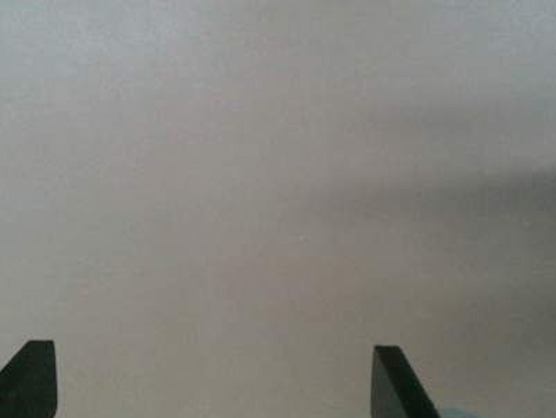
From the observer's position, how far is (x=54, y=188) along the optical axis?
609 millimetres

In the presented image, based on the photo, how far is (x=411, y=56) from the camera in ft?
1.893

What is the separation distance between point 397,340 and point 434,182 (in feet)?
0.645

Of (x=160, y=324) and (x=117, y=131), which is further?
(x=160, y=324)

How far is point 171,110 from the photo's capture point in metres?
0.588

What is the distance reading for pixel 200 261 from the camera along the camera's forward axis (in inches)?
24.98

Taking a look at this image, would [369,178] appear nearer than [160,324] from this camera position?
Yes

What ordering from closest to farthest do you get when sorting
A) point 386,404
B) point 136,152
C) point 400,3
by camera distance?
1. point 386,404
2. point 400,3
3. point 136,152

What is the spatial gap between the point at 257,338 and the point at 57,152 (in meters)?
0.322

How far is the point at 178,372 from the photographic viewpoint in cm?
67.1

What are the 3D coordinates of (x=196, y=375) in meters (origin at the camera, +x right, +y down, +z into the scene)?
(-0.102, 0.205, 0.673)

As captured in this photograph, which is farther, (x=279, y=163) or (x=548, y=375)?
(x=548, y=375)

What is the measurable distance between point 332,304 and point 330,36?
0.308 metres

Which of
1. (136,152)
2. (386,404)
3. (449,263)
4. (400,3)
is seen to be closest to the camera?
(386,404)

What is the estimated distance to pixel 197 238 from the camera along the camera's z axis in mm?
627

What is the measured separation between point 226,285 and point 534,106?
0.399 meters

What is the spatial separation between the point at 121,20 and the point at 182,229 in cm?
24.4

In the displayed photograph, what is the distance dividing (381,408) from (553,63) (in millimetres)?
553

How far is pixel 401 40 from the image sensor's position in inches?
22.55

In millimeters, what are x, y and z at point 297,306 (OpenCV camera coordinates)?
(22, 114, 650)

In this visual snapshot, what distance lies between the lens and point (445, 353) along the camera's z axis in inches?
26.29

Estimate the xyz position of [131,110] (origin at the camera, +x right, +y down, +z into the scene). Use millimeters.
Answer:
(-165, -110, 587)

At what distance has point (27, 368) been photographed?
0.433ft
